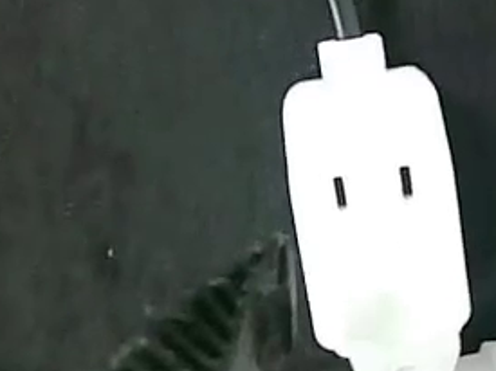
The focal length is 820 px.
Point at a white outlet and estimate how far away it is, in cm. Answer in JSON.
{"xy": [374, 211], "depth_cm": 13.9}
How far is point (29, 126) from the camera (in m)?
0.159
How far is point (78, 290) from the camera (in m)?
0.165
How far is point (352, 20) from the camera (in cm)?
15.1
